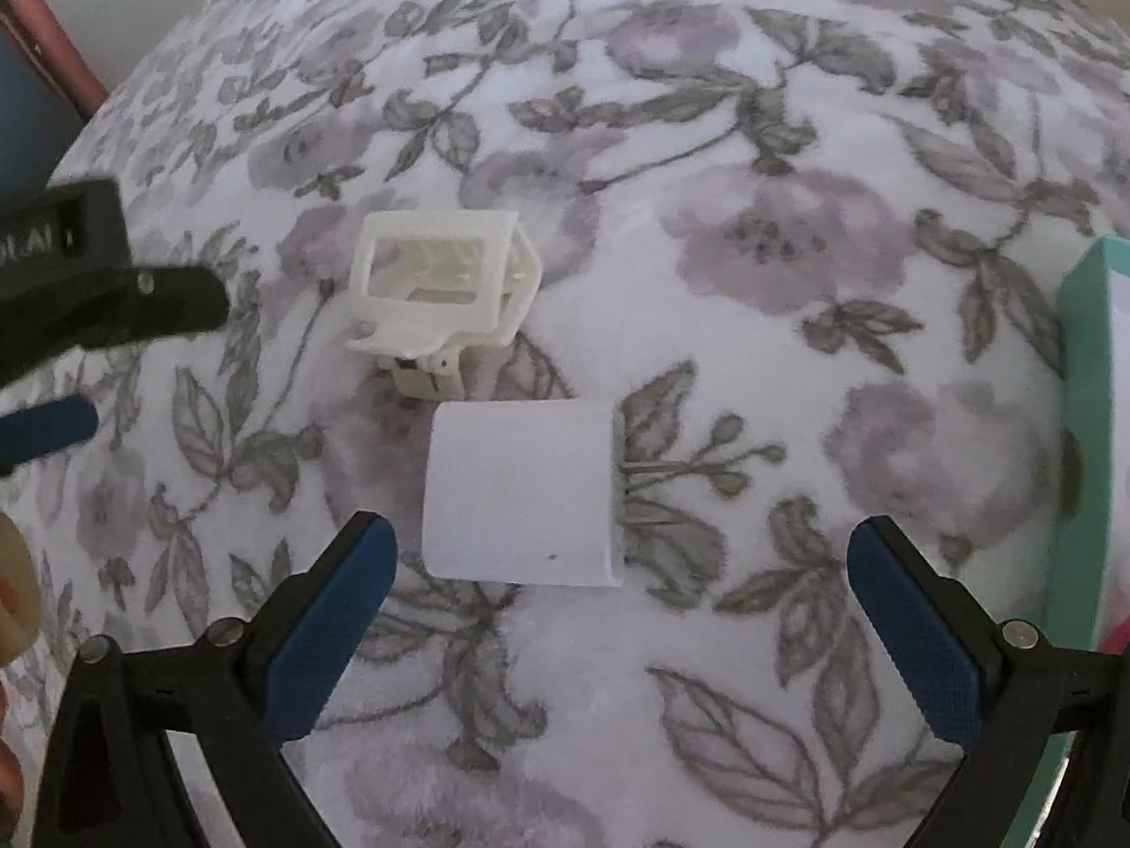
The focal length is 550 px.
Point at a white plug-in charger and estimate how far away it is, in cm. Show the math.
Location: (521, 478)
Edges: (522, 583), (525, 401)
Size in pixels = sqrt((525 - 522)^2 + (583 - 401)^2) = 182 px
True size: about 4.0 cm
Depth = focal length * true size / size in pixels = 550 * 4.0 / 182 = 12.1 cm
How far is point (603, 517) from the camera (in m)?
0.11
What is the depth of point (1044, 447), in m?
0.12
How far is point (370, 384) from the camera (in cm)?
15.6
